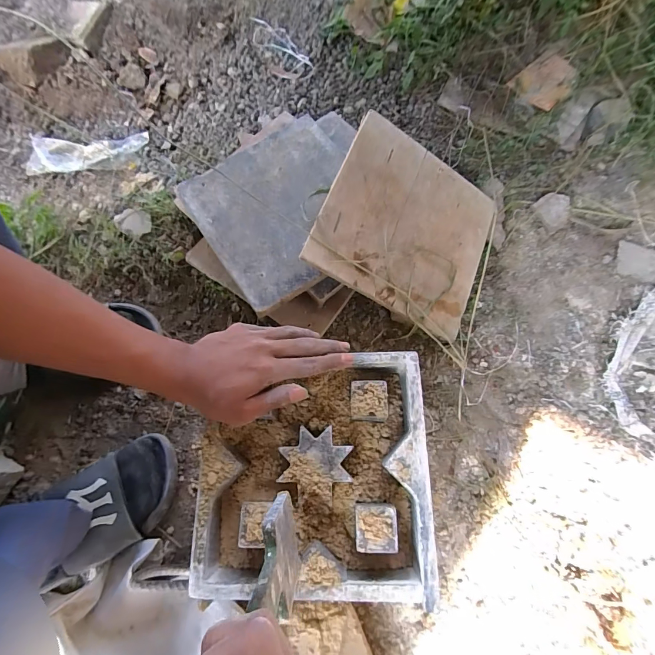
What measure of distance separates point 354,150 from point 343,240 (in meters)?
0.13

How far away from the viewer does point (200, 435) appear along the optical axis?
50.8 centimetres

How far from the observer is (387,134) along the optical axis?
501 millimetres

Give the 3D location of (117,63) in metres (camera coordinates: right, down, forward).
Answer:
(-0.421, -0.529, 0.714)

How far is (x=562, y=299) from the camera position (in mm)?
539

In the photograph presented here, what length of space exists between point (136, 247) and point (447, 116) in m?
0.58

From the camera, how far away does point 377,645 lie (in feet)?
1.36

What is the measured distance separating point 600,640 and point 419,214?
53.9 centimetres

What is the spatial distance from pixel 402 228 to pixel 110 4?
0.78 metres

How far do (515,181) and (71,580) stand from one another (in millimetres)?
852

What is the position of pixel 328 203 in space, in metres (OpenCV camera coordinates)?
(0.002, -0.160, 0.461)

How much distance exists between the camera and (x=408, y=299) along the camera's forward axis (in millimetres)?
492

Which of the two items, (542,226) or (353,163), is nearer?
(353,163)

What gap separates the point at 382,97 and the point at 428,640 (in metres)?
0.84

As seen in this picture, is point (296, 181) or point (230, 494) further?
point (296, 181)

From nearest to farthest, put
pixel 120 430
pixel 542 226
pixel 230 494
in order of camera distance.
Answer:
pixel 230 494, pixel 120 430, pixel 542 226

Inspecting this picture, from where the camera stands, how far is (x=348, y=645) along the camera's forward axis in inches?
15.69

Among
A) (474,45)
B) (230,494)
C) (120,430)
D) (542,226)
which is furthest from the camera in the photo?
(474,45)

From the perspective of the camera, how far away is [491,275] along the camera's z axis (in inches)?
22.10

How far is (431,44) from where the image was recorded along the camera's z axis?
650 millimetres

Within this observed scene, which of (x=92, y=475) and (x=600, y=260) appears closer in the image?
(x=92, y=475)

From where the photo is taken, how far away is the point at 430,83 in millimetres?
656

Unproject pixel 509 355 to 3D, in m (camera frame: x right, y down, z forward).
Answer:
(0.263, 0.040, 0.515)
